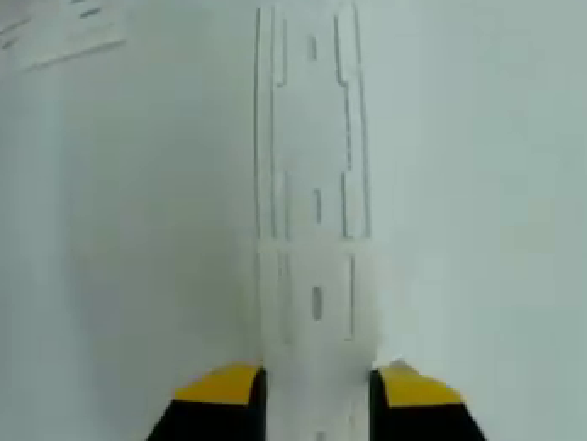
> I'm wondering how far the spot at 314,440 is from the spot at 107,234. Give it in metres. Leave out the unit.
0.117
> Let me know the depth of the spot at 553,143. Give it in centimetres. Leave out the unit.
12.2
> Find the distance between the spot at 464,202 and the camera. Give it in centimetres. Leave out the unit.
12.4
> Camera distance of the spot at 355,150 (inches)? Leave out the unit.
4.9
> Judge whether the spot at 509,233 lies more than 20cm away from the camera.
No
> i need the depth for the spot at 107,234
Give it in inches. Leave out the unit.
5.1
